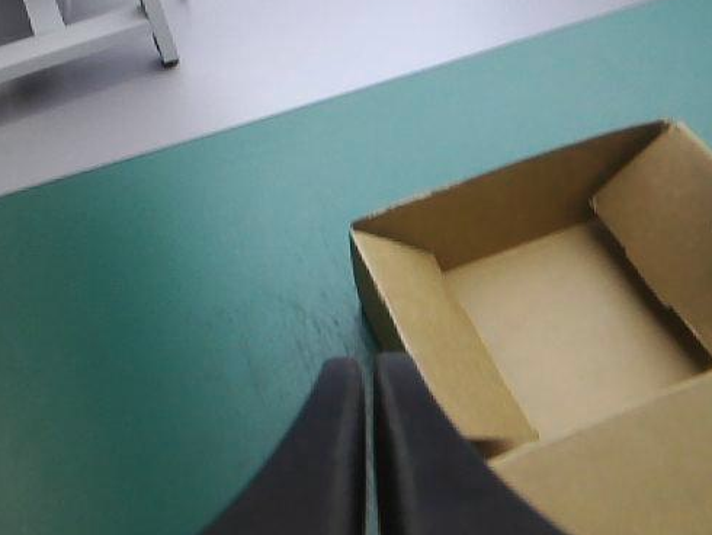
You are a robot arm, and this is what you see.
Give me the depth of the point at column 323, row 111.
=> 762 mm
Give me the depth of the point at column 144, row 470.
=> 549 mm
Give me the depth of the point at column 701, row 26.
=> 794 mm
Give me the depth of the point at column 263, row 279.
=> 640 mm
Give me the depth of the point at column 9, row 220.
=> 708 mm
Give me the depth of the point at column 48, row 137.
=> 1916 mm
